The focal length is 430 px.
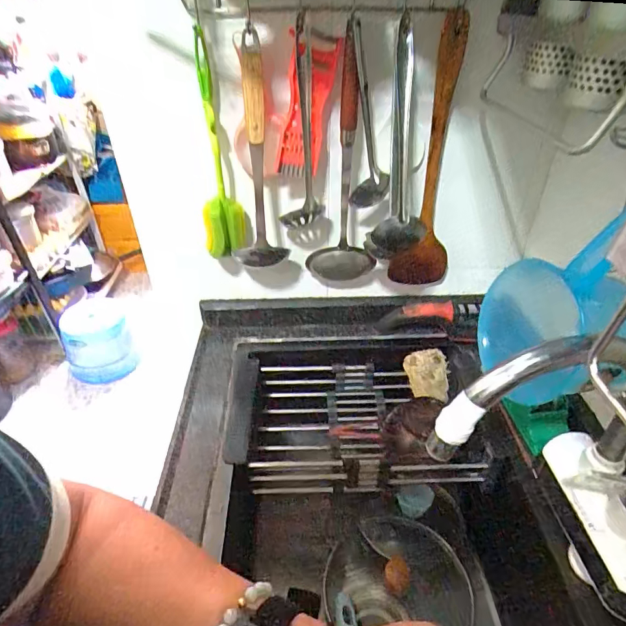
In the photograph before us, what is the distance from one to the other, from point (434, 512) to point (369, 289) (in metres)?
0.366

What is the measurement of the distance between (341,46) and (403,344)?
46.2 centimetres

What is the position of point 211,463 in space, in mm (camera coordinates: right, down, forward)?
(-133, 198, 569)

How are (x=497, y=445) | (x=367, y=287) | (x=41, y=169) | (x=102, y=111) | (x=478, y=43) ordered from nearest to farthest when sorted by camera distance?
(x=478, y=43)
(x=497, y=445)
(x=367, y=287)
(x=41, y=169)
(x=102, y=111)

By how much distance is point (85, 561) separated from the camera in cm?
27.5

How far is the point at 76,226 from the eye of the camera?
6.748 feet

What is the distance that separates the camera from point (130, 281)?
2491 millimetres

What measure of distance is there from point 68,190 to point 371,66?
1954 mm

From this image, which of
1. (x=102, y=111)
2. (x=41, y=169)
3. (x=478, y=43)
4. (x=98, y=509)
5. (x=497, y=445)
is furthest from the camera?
(x=102, y=111)

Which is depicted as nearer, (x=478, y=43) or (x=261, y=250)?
(x=478, y=43)

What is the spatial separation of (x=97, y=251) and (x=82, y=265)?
0.335 m

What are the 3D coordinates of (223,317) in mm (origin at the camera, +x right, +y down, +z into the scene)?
(-160, 9, 773)

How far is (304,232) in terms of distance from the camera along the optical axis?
0.686m

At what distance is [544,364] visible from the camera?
315 millimetres

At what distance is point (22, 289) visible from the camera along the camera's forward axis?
1.761 m

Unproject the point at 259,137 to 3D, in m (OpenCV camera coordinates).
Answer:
(-0.067, -0.219, 0.540)

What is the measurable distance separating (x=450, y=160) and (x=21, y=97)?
189.9cm

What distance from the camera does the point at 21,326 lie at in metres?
1.856

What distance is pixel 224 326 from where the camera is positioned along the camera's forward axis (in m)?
0.784

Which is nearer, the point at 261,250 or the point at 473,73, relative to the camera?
the point at 473,73

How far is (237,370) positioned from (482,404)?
1.568ft

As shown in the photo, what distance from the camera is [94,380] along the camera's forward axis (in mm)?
1896
